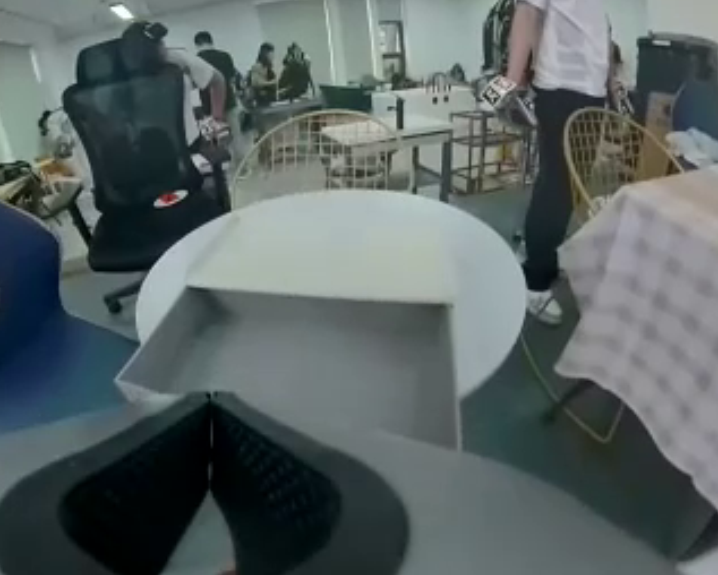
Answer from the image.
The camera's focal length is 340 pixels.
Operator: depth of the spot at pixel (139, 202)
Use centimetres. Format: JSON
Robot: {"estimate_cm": 116.6}
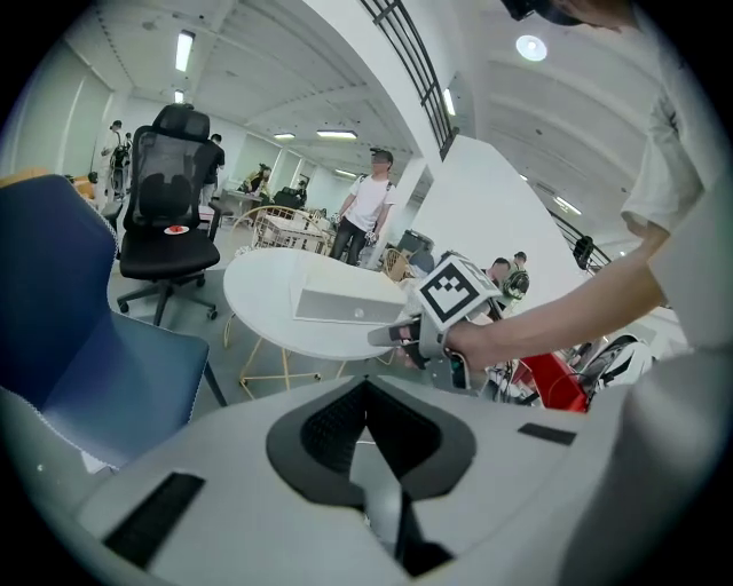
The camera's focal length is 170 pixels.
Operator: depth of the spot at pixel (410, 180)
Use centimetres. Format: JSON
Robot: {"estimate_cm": 274.2}
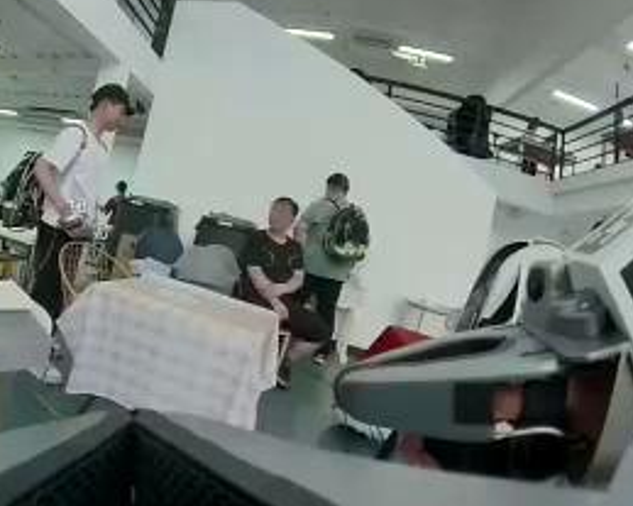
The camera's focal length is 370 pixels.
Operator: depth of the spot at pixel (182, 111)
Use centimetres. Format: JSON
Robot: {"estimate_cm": 379.6}
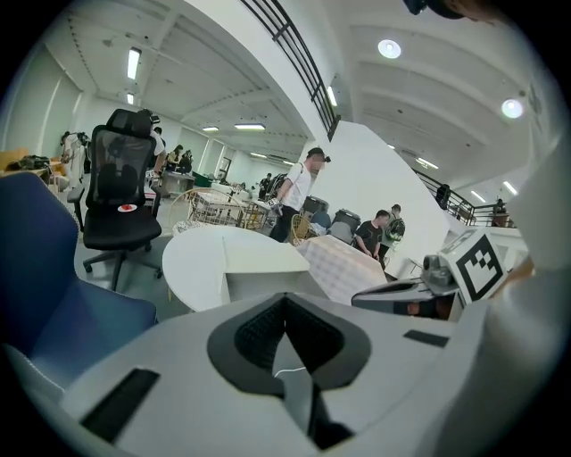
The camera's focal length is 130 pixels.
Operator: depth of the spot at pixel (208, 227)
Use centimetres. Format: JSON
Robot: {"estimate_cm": 54.2}
